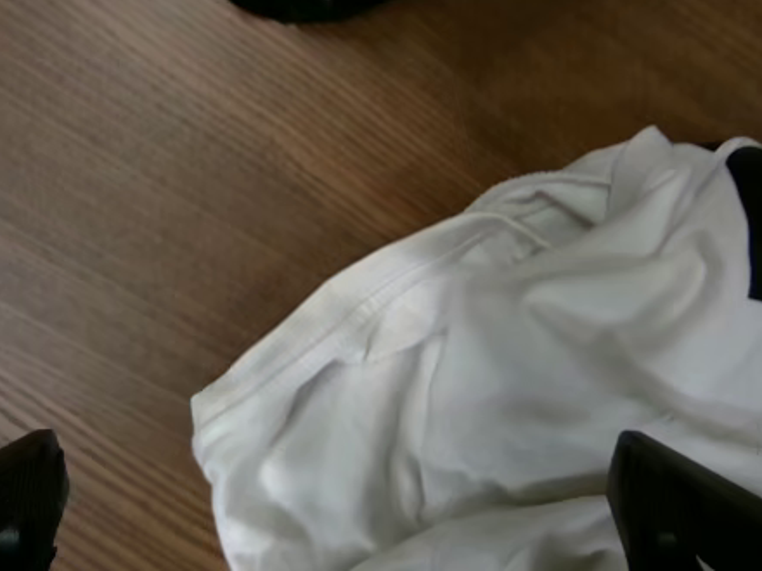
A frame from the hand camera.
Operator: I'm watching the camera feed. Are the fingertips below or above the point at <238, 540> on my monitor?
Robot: above
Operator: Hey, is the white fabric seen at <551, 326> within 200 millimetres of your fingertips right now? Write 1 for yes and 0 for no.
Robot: 1
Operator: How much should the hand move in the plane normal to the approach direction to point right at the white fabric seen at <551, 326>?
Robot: right: 71 millimetres; down: 31 millimetres
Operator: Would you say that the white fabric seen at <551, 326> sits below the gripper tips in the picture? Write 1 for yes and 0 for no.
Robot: 0
